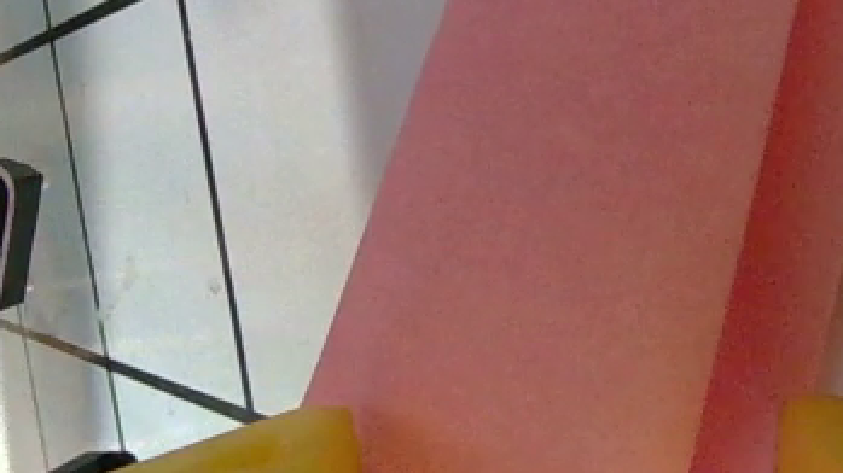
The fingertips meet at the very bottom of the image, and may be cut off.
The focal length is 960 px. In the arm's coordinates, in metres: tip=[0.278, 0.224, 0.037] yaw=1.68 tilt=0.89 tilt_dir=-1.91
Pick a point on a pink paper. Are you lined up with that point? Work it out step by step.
Pink paper: pixel (522, 346)
Going straight down, the gripper lands at: (561, 453)
Gap right in the picture ≈ 0.002 m
Gap up in the picture ≈ 0.013 m
Picture right, in the arm's axes = (cos(yaw), sin(yaw)) = (cos(1.68), sin(1.68)) = (-0.109, 0.994)
Picture up, in the arm's axes = (-sin(yaw), cos(yaw)) = (-0.994, -0.109)
Move = gap right × picture right + gap up × picture up = 0.002 × (-0.109, 0.994) + 0.013 × (-0.994, -0.109) = (-0.013, 0.001) m
Goal = tip + move = (0.278, 0.224) + (-0.013, 0.001) = (0.265, 0.225) m
Distance to move = √((-0.013)² + 0.001²) = 0.013 m
Lined up (within 0.02 m)? 0.013 < 0.02, so yes
